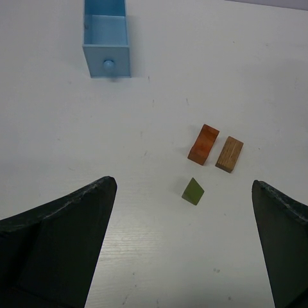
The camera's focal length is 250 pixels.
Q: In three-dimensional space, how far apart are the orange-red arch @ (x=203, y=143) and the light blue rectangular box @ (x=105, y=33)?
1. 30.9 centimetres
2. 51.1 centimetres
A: 1
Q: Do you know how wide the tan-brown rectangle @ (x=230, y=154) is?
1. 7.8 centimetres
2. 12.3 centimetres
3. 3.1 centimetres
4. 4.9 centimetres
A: 3
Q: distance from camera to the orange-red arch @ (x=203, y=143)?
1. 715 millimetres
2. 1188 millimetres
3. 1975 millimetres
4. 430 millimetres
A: 4
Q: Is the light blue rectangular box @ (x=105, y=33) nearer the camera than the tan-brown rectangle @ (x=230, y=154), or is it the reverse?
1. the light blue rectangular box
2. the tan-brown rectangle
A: 2
